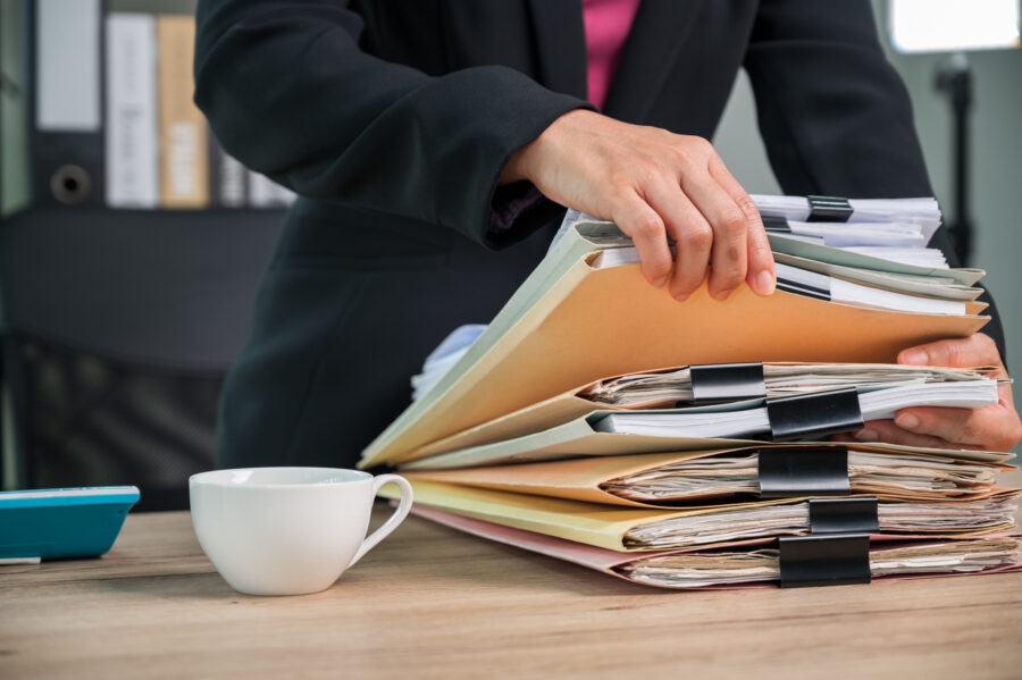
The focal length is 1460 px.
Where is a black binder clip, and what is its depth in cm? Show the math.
Location: (813, 414)
Edges: (770, 420), (860, 409)
Apparent size = √((860 − 770)² + (420 − 409)²) = 91 px
True size ≈ 4.9 cm
Depth = focal length × true size / apparent size = 1460 × 4.9 / 91 = 78.6 cm
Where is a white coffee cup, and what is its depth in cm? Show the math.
Location: (288, 525)
Edges: (195, 531), (407, 515)
Apparent size = √((407 − 195)² + (531 − 515)²) = 213 px
True size ≈ 11.1 cm
Depth = focal length × true size / apparent size = 1460 × 11.1 / 213 = 76.1 cm
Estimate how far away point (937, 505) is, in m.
0.817
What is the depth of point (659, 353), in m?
0.814
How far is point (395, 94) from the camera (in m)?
0.929
